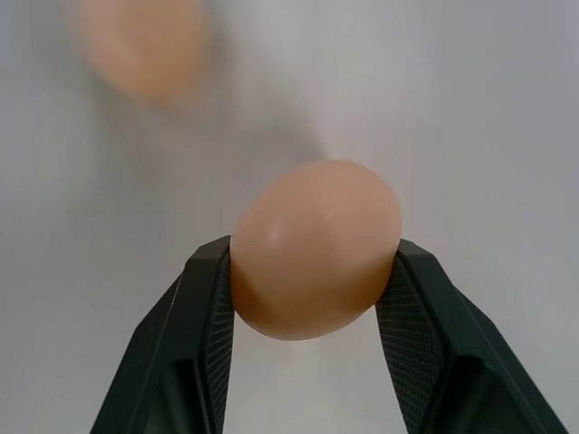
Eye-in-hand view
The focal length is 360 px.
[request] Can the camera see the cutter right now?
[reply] no
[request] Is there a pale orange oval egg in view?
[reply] yes
